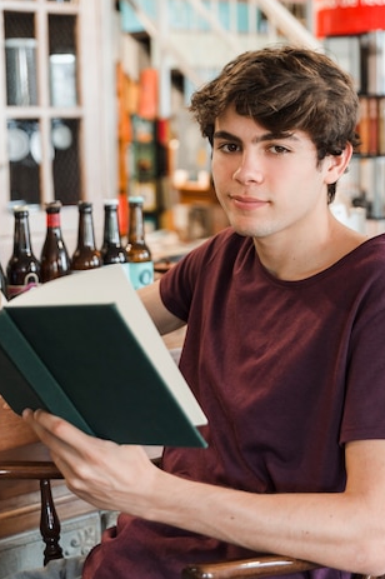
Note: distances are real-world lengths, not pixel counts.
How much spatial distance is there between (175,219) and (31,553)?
4229 millimetres

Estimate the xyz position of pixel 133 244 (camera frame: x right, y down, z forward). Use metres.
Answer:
(-0.14, -0.10, 2.34)

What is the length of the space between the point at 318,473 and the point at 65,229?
9.87ft

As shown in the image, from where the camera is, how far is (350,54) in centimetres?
562

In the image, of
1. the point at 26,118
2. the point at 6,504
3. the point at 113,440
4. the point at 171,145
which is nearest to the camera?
the point at 113,440

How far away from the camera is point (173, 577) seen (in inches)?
55.9

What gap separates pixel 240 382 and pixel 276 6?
14.3 ft

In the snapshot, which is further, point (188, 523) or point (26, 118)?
point (26, 118)

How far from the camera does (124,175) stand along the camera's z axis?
7851 mm

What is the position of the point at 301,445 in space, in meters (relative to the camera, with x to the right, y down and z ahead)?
(0.16, 0.22, 1.44)

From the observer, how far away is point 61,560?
1.58 metres

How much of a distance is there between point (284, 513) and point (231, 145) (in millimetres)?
577

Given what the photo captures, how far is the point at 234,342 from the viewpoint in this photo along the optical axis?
5.14ft

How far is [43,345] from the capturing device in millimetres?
1107

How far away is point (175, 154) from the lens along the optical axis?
6482 millimetres

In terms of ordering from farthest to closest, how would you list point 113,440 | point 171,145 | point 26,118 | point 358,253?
point 171,145 → point 26,118 → point 358,253 → point 113,440

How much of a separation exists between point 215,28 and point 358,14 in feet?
4.84

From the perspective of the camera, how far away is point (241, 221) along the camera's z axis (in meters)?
1.51

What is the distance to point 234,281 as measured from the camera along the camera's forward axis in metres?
1.64

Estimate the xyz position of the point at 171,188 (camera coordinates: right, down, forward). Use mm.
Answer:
(-164, -803, 8008)

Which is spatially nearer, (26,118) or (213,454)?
(213,454)

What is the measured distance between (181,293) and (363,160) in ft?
10.5

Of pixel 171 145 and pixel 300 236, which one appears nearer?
pixel 300 236
